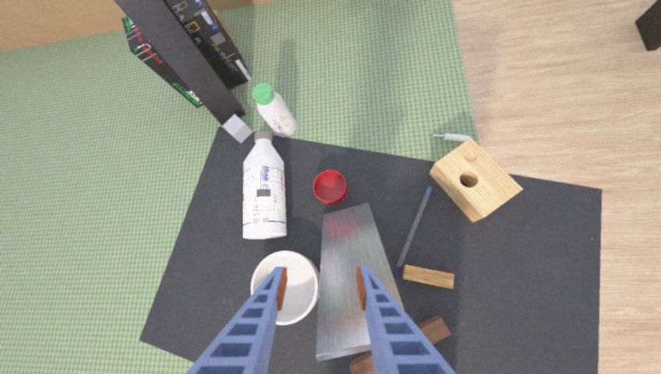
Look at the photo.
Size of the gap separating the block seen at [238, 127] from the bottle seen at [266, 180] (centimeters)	4
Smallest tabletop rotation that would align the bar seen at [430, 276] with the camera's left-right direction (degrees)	11
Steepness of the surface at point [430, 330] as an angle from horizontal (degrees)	0
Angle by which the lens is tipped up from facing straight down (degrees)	19
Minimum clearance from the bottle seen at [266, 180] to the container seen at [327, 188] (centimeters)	5
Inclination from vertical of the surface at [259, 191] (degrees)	79
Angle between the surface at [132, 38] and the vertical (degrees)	90
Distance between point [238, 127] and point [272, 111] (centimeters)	10
